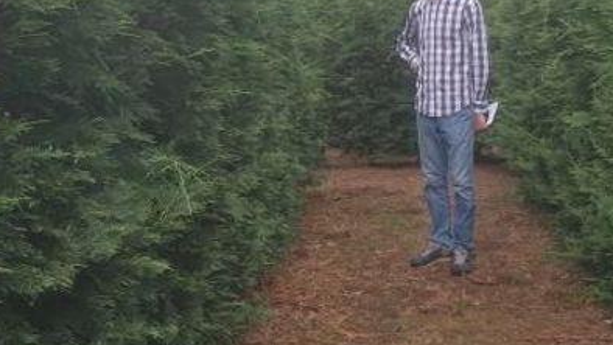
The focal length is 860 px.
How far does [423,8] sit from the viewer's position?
17.6 ft

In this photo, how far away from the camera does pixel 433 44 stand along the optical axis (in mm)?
5239

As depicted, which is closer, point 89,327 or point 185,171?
point 89,327

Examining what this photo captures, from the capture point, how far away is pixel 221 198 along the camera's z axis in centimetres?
411

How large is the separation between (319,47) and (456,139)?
4150 millimetres

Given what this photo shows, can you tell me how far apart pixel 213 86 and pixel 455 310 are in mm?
1891

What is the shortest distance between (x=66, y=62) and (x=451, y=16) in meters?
2.96

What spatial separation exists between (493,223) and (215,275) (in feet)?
11.4

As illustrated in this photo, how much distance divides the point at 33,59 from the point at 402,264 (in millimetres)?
3595

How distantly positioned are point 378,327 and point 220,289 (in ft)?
3.20

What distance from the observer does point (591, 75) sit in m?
5.22

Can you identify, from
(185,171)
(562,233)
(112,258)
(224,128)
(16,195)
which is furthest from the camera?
(562,233)

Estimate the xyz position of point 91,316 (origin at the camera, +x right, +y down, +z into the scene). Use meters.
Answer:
(-0.69, 0.46, 2.86)

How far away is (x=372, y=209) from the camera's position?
7740mm

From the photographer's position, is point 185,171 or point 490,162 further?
point 490,162

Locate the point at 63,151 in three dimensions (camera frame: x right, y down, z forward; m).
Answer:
(-0.73, -0.07, 2.66)

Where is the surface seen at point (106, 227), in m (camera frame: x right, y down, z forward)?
(-0.62, 0.17, 2.77)

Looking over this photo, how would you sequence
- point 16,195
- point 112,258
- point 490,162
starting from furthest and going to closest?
point 490,162, point 112,258, point 16,195

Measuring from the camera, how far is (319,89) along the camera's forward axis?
8.40 meters

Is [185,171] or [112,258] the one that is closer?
[112,258]

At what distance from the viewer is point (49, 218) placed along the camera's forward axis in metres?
2.67

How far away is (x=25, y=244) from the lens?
99.0 inches

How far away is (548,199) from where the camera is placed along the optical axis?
634 cm
